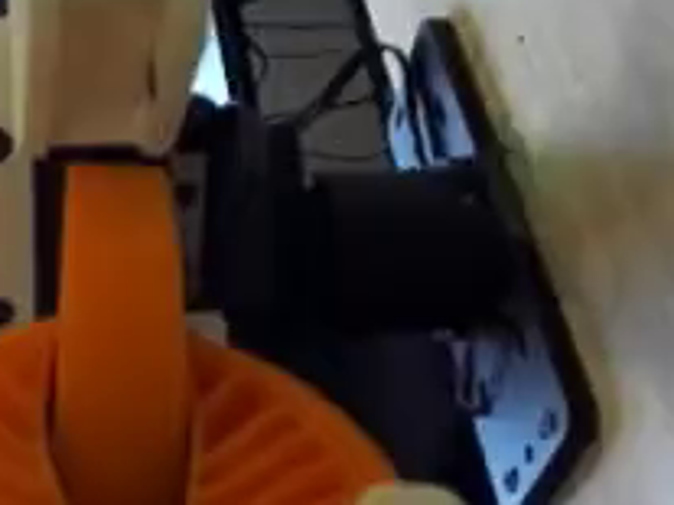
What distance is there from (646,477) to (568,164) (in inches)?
4.30

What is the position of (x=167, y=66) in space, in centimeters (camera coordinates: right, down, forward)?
(-3.4, -3.7, 23.5)

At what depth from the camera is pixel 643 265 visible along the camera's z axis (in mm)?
381

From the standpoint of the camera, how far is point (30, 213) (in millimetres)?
260

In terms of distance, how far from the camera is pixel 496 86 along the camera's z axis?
0.485 metres

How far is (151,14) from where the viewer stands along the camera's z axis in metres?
0.230

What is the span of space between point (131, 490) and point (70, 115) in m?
0.117

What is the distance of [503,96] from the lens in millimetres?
479

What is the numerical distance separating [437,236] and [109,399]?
0.321m

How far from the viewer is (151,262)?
16.0 centimetres

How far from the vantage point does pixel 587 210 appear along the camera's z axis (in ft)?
1.362

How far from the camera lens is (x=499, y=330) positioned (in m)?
0.460

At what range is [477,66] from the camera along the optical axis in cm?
50.3

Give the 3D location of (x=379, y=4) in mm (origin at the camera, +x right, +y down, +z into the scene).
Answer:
(19, -126, 627)

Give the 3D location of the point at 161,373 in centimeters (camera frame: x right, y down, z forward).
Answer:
(-2.2, 1.5, 14.7)
